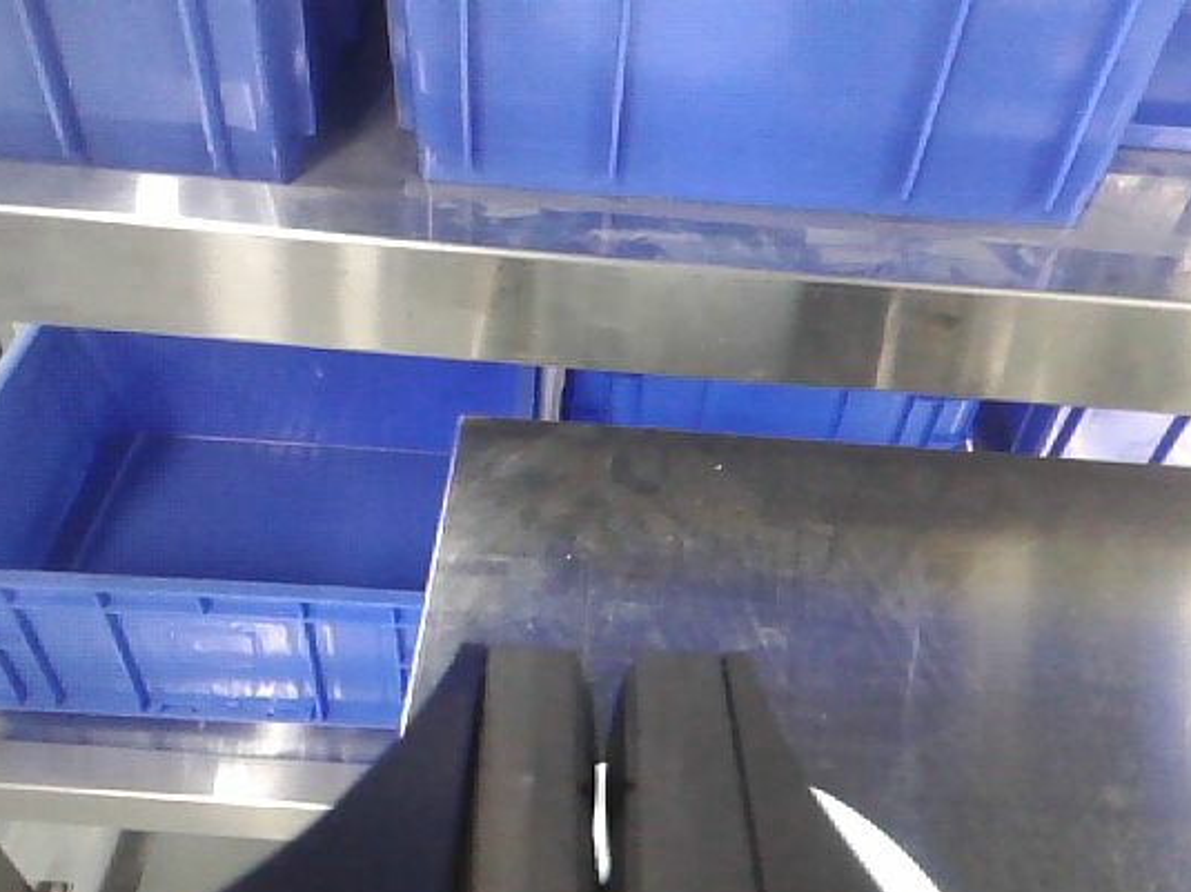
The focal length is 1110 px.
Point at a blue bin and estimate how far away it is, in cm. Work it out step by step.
Pixel: (962, 110)
Edges: (412, 111), (1132, 111)
Span in the image = 1132 - 412 = 720 px
Physical span ≈ 30.4 cm
Depth = focal length · physical span / span in the image = 1110 · 30.4 / 720 = 46.9 cm
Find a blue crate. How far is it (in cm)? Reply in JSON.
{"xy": [156, 523], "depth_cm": 100.2}
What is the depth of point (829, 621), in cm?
46.0
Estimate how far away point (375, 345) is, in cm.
49.4
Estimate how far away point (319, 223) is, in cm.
46.5
